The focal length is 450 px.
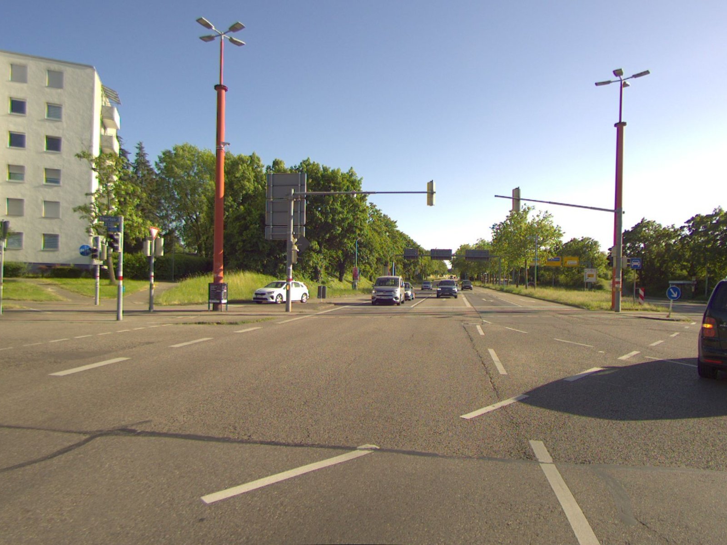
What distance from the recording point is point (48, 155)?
38.7 m

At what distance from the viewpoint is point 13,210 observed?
37809mm

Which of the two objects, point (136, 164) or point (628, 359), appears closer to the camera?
point (628, 359)

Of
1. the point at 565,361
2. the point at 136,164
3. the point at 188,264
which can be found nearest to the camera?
the point at 565,361

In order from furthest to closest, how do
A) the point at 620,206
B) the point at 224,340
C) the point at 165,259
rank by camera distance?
the point at 165,259, the point at 620,206, the point at 224,340

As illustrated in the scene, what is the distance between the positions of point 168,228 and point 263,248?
35.5 meters

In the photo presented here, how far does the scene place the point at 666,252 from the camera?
73194 mm

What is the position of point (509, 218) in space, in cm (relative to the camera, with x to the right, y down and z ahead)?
(1968, -695, 6076)

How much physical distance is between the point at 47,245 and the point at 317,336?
38806 millimetres

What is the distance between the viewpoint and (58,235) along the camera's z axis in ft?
128

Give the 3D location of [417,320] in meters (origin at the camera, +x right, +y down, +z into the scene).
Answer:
(1.83, 1.58, 15.22)

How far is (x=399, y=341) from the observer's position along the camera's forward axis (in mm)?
10109

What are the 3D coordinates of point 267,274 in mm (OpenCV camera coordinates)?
(-8708, 208, 40566)

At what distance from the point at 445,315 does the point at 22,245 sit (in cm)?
3881

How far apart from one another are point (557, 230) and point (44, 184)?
5664 centimetres

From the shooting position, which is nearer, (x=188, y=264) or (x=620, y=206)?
(x=620, y=206)

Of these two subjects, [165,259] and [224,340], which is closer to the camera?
[224,340]

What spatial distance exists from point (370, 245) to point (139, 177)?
3611 cm

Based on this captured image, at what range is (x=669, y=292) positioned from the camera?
20.8 metres

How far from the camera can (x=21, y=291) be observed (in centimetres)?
2448

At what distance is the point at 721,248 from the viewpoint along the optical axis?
2221 inches

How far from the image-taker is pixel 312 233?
4274 cm

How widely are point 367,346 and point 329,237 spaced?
50834mm
